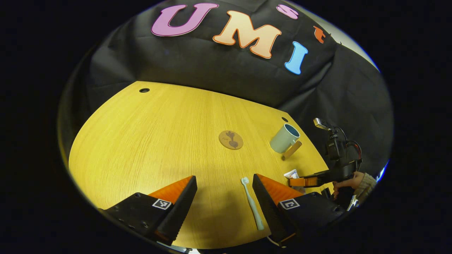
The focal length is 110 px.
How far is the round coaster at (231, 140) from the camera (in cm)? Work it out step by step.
Physical span ≈ 8.5 cm
Edges: (219, 134), (242, 145)
Apparent span = sqrt((242 - 219)^2 + (145 - 134)^2) = 25 px
Depth = focal length * physical span / apparent span = 110 * 8.5 / 25 = 37.4 cm
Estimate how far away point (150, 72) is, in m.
0.433
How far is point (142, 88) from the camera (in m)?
0.416
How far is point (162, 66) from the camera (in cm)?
43.1
